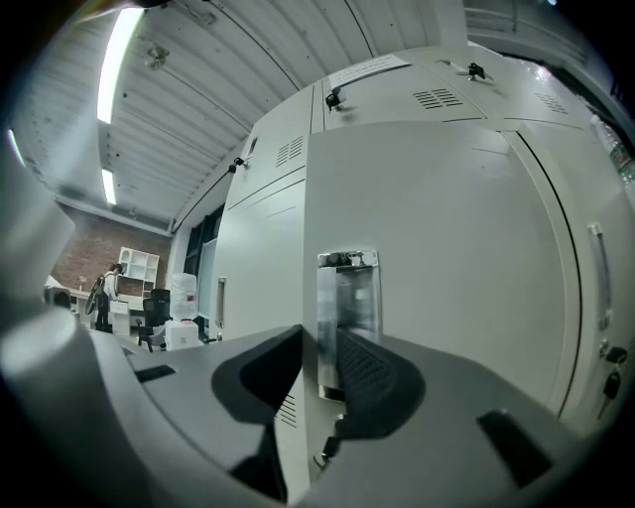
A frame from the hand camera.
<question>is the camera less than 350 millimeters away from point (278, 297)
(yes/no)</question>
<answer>Yes</answer>
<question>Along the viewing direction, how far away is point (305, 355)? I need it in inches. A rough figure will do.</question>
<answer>The camera is 4 inches from point (305, 355).</answer>
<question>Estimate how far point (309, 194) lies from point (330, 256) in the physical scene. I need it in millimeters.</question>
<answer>Estimated: 58 millimeters.</answer>
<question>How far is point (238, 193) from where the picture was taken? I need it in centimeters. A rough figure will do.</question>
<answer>I'd say 34 centimeters.</answer>
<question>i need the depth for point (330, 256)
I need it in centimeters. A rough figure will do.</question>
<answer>11 centimeters, roughly.</answer>
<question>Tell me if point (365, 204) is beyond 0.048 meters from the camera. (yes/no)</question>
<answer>Yes</answer>
